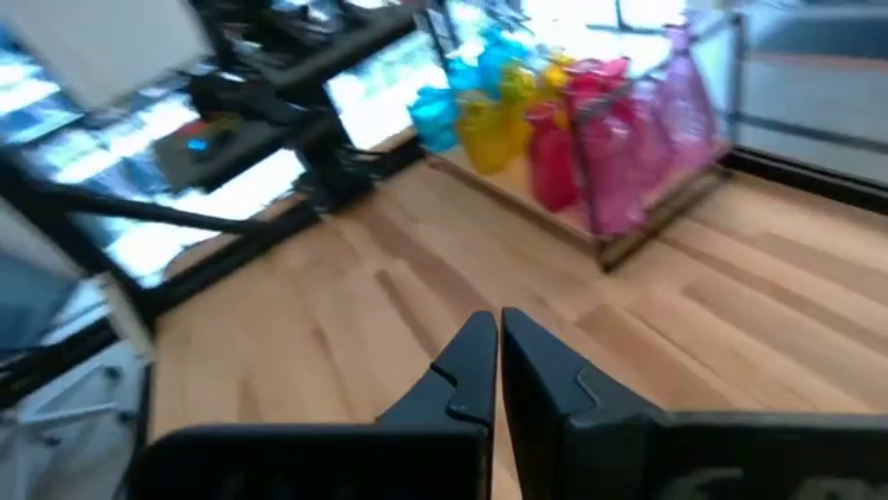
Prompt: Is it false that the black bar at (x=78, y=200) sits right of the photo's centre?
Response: Yes

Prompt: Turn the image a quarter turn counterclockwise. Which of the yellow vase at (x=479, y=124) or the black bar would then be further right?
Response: The black bar

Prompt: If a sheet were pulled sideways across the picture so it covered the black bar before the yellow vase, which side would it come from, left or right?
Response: Left

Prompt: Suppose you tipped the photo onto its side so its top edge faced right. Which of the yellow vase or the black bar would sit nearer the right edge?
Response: The yellow vase

